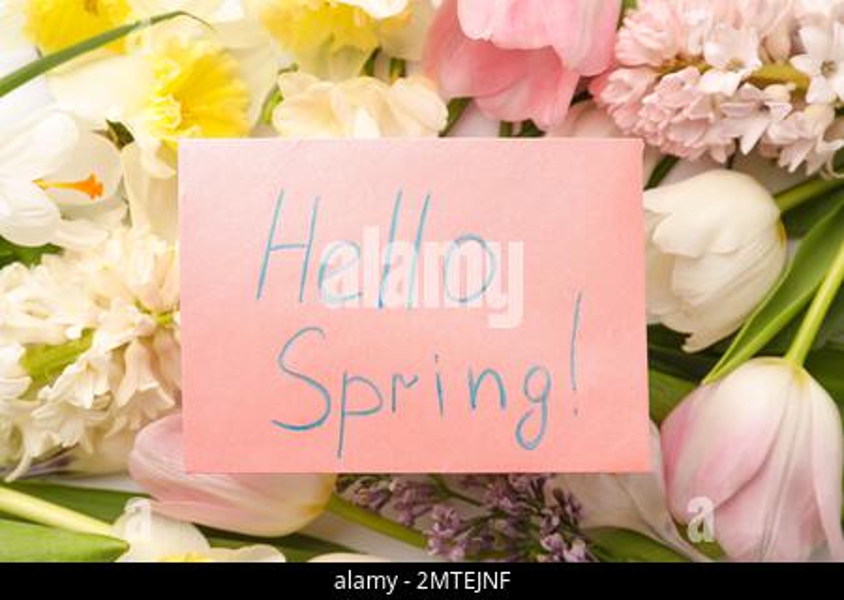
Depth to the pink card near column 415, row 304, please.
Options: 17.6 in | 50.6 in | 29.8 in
17.6 in
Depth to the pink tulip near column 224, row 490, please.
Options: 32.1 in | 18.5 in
18.5 in
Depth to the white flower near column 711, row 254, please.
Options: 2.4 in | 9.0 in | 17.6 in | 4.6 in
17.6 in
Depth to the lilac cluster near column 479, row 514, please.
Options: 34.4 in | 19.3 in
19.3 in
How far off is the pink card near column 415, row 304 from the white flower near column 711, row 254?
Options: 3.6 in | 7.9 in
3.6 in
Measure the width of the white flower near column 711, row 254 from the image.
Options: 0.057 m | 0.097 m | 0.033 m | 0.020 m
0.057 m
